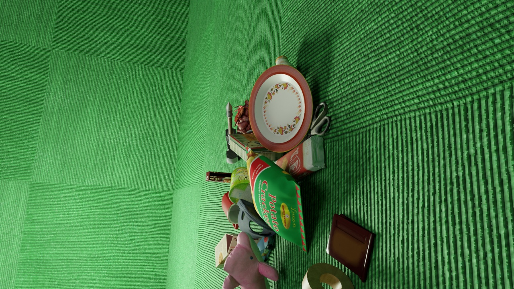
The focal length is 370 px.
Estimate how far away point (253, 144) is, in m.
1.087
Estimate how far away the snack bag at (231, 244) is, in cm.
119.5
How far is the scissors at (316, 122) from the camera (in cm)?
90.3
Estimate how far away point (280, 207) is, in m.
0.876
